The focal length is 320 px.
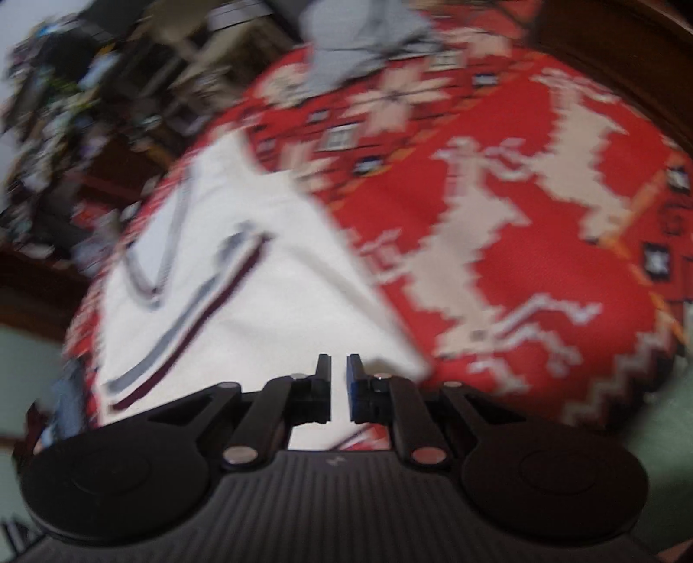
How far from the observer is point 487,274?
6.70 inches

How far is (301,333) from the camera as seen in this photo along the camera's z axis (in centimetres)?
21.4

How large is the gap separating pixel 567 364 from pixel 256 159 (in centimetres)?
33.5

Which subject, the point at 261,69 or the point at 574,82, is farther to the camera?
the point at 261,69

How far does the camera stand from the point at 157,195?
1.565ft

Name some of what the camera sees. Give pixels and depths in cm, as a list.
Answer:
- red cloth [519,217]: 16.8 cm
- grey garment [359,39]: 25.9 cm

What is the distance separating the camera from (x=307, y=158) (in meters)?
0.280

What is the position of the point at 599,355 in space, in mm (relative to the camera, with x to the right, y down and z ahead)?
(138, 37, 122)

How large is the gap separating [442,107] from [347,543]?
0.273 meters

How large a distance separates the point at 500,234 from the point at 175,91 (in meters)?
1.390

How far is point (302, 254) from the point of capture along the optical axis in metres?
0.234

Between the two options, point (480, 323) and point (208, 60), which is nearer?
point (480, 323)

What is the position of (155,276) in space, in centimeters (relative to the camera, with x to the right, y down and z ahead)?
(-22.7, -1.0, 36.3)

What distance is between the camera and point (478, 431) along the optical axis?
61mm

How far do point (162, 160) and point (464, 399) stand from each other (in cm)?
205.9

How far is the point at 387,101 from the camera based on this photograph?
0.837ft

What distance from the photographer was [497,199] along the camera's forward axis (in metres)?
0.179

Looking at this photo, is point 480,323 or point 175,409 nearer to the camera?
point 175,409
